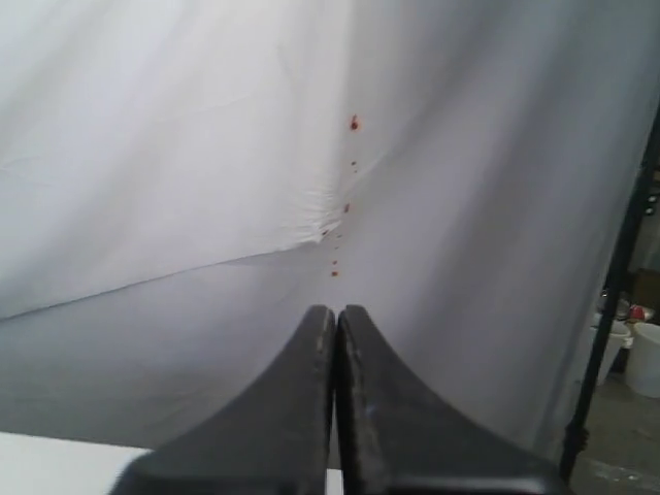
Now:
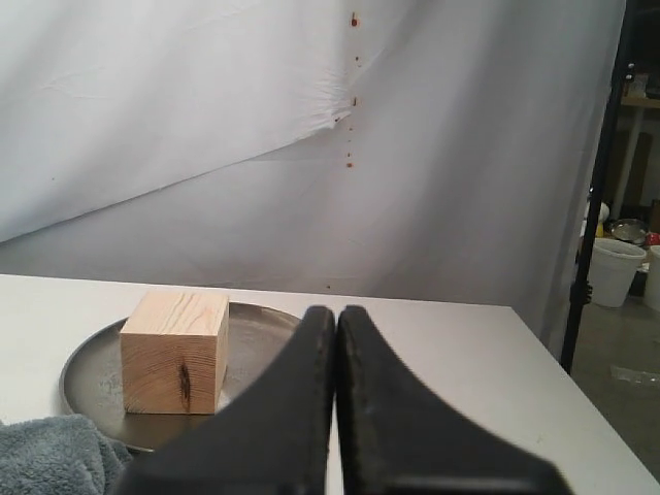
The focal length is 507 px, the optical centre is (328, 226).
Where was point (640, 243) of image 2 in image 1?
[623, 317]
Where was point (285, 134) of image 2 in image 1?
[264, 239]
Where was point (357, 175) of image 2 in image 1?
[342, 285]
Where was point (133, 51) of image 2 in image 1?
[99, 139]
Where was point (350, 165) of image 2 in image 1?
[335, 274]
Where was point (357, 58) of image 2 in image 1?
[353, 163]
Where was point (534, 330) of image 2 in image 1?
hidden
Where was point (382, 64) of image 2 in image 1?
[377, 173]
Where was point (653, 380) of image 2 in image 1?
[631, 477]
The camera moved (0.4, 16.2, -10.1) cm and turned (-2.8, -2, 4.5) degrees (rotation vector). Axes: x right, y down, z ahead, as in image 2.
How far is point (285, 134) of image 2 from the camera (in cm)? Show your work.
In image 1: (264, 239)
Lens distortion: small
Without the rotation = (264, 239) rotated by (2.8, 2, -4.5) degrees = (282, 219)
Shift in y = 219 - 134 = 85 px
Pixels from centre = 219 - 226 = -7 px
Depth = (focal length × move down - pixels from centre × move ahead) / shift = (507 × 16.2 - (-7) × (-10.1)) / 85 = (8213.4 - 70.7) / 85 = 8142.7 / 85 = 95.8 cm
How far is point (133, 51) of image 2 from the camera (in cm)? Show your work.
In image 1: (99, 139)
Lens distortion: small
Without the rotation = (99, 139) rotated by (2.8, 2, -4.5) degrees = (111, 132)
Shift in y = 132 - 51 = 81 px
Pixels from centre = 132 - 226 = -94 px
Depth = (focal length × move down - pixels from centre × move ahead) / shift = (507 × 16.2 - (-94) × (-10.1)) / 81 = (8213.4 - 949.4) / 81 = 7264 / 81 = 89.7 cm
